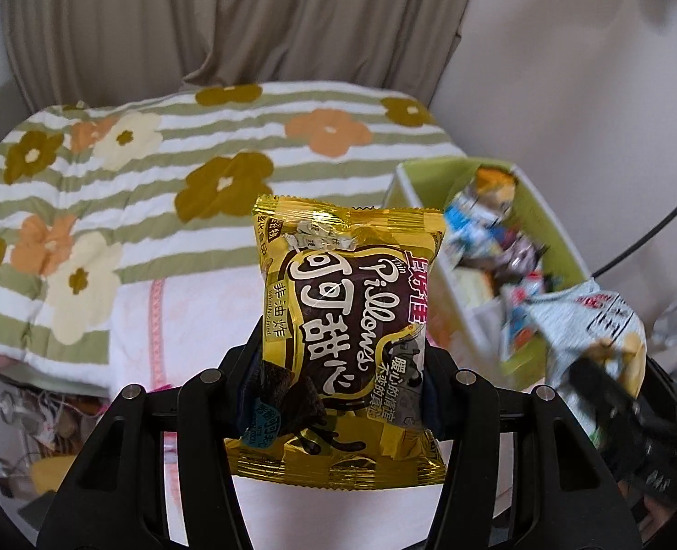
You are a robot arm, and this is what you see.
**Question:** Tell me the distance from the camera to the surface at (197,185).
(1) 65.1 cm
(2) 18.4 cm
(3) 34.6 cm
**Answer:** 1

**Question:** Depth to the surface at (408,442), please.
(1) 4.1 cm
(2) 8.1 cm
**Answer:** 2

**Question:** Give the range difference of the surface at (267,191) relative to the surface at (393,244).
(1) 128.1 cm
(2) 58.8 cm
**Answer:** 2

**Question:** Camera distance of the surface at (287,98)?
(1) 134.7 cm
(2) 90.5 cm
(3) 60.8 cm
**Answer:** 2

